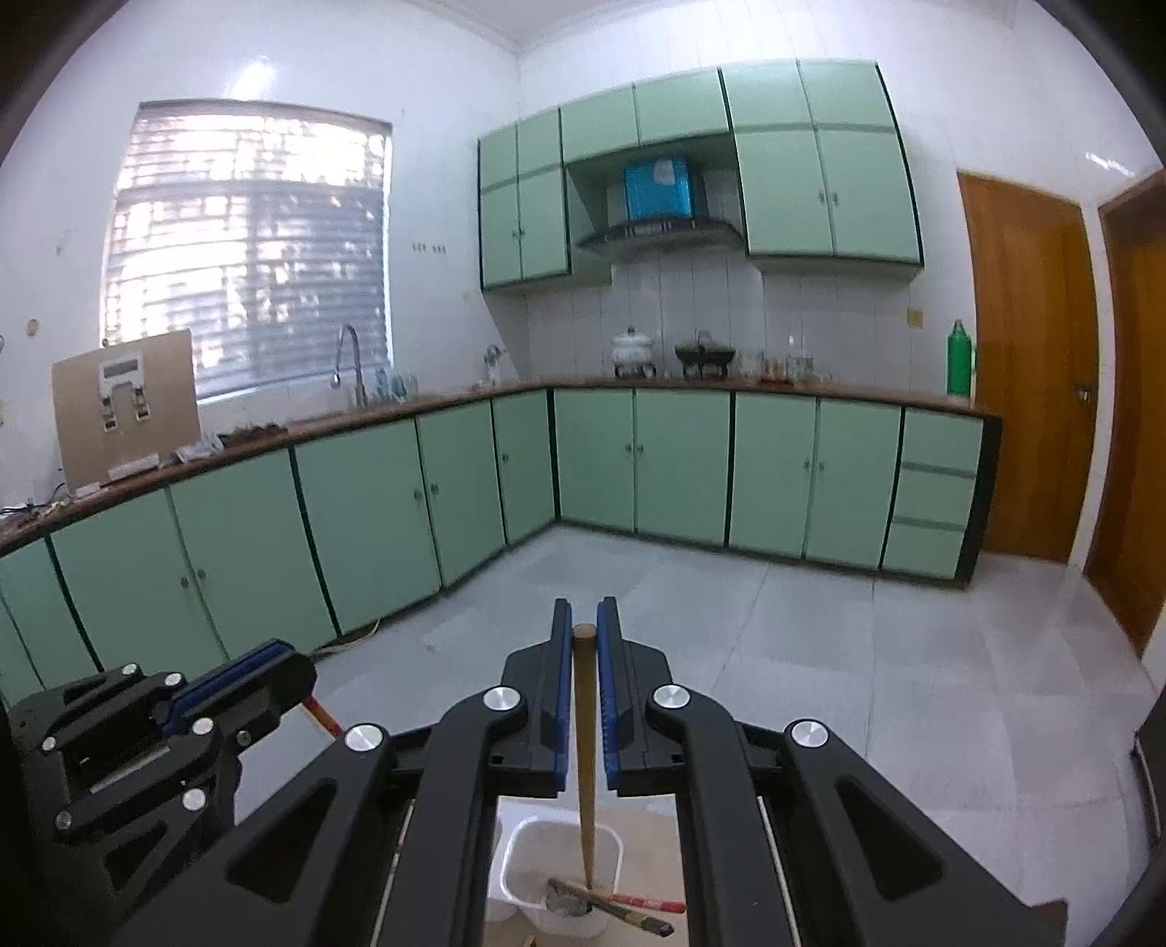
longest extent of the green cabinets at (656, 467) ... 69.4 centimetres
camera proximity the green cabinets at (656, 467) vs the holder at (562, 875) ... the holder
